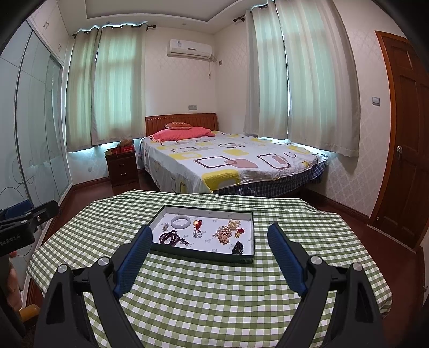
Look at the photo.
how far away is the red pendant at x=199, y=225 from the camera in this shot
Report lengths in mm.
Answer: That's 550 mm.
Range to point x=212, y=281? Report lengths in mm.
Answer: Estimated at 338 mm.
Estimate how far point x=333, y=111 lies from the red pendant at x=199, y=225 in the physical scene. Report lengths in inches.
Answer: 65.5 in or so.
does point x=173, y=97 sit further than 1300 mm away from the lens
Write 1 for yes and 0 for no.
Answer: 1
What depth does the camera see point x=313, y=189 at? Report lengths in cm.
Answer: Around 165.4 cm.
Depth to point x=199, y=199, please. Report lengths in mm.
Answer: About 748 mm.
